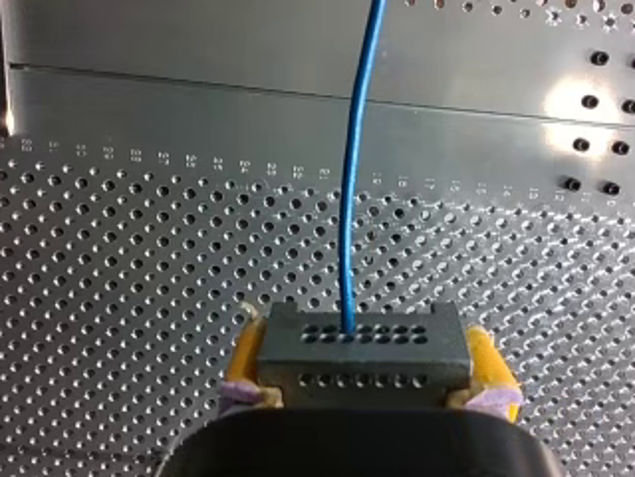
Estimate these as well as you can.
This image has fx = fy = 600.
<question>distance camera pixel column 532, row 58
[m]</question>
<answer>0.417 m</answer>
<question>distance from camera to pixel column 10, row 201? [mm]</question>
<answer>469 mm</answer>
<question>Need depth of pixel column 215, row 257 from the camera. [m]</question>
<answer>0.473 m</answer>
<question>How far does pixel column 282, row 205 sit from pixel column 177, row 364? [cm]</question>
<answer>16.3 cm</answer>
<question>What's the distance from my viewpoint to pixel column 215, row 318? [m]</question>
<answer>0.491 m</answer>
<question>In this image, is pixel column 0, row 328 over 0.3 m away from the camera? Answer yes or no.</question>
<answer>yes</answer>
